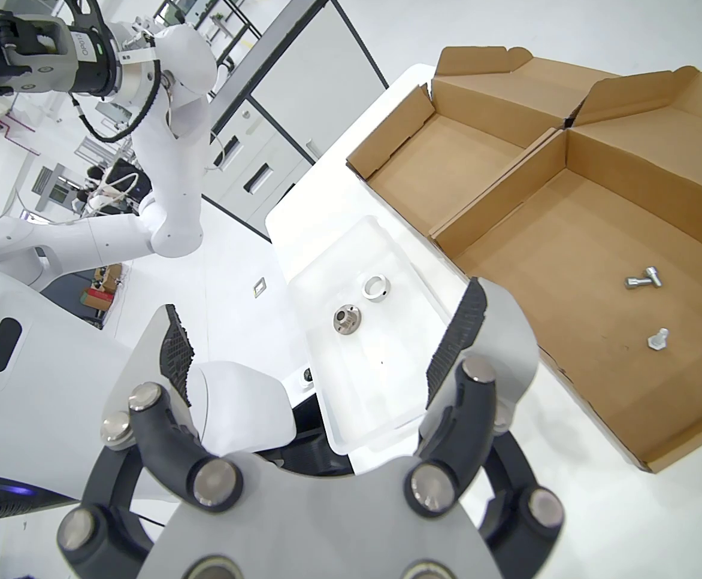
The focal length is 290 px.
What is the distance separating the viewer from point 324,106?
978mm

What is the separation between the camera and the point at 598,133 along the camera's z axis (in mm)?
342

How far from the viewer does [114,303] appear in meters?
4.729

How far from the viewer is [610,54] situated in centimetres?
118.2

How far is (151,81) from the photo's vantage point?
26.3 cm

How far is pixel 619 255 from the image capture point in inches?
13.23

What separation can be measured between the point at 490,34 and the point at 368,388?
87.43 inches

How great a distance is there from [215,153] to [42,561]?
4197 mm

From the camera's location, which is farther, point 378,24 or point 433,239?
point 378,24

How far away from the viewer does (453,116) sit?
1.874ft

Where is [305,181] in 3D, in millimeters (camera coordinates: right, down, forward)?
(-150, -320, 840)

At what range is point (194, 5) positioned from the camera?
4018mm

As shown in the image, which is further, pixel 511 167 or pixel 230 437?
pixel 230 437

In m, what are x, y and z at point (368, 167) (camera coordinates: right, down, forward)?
(0.029, -0.267, 0.635)

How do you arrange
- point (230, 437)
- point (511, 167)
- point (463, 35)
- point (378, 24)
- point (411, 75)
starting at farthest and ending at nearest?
1. point (378, 24)
2. point (463, 35)
3. point (411, 75)
4. point (230, 437)
5. point (511, 167)

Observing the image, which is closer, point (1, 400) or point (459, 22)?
point (1, 400)

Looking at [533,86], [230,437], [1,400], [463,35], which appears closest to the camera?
[1,400]

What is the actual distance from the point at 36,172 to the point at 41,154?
36.3 centimetres

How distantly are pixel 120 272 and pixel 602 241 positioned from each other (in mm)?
6959

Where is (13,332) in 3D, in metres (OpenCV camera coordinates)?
(-0.383, 0.049, 0.272)

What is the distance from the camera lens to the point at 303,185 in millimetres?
835

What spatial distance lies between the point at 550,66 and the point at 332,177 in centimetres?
52.9

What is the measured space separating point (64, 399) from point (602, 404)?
23.31 inches
